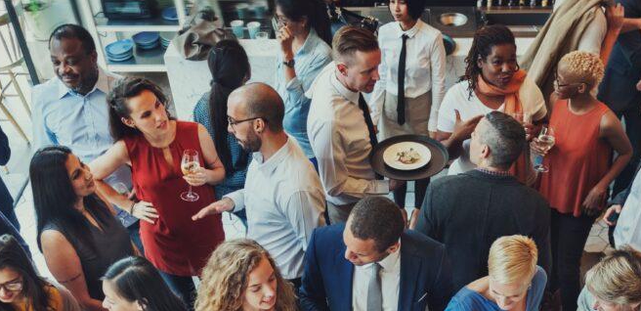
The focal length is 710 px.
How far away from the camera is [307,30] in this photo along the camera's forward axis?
4.17 m

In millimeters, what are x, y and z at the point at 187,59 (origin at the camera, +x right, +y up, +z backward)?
(-930, 670, -4951)

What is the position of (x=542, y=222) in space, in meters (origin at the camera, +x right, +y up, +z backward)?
(0.89, -0.27, -2.88)

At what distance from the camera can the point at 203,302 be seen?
2410mm

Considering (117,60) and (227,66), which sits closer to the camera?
(227,66)

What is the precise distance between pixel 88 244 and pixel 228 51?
1176 mm

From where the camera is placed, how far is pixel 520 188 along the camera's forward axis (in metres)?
2.85

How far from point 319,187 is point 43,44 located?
14.1ft

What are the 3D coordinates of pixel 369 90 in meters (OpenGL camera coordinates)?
(0.24, 0.31, -3.42)

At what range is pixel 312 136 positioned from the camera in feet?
11.3

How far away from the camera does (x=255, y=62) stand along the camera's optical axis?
16.6 feet

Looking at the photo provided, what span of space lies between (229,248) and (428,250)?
2.47 ft

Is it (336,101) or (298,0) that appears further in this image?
(298,0)

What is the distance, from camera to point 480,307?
251cm

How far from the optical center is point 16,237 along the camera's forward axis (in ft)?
10.1

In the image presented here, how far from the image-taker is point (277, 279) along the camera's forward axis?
2.50 meters

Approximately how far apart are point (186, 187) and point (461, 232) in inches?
50.6

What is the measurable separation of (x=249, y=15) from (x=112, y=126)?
8.93ft

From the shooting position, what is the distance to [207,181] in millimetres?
3266

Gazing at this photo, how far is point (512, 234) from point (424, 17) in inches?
125

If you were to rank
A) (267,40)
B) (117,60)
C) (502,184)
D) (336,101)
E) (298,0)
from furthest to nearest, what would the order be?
(117,60) > (267,40) > (298,0) > (336,101) > (502,184)

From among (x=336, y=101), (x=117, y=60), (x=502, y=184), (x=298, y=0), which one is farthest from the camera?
(x=117, y=60)

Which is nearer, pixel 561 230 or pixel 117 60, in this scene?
pixel 561 230
